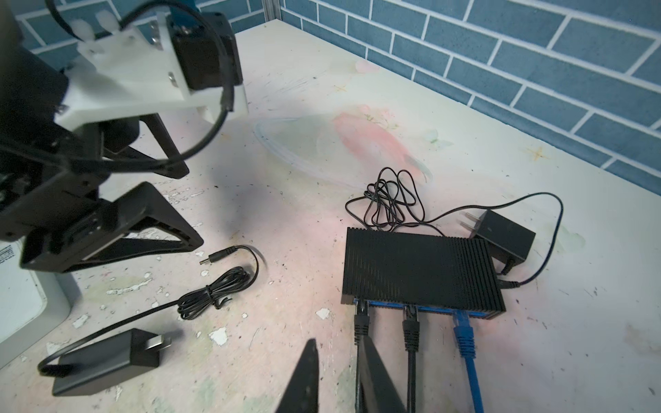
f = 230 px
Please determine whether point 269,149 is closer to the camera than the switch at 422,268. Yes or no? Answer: No.
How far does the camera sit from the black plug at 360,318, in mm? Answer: 202 mm.
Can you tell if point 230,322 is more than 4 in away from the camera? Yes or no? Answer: Yes.
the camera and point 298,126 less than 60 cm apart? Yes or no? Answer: Yes.
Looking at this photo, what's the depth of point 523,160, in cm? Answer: 33.8 cm.
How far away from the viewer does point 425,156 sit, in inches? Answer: 13.4 in.
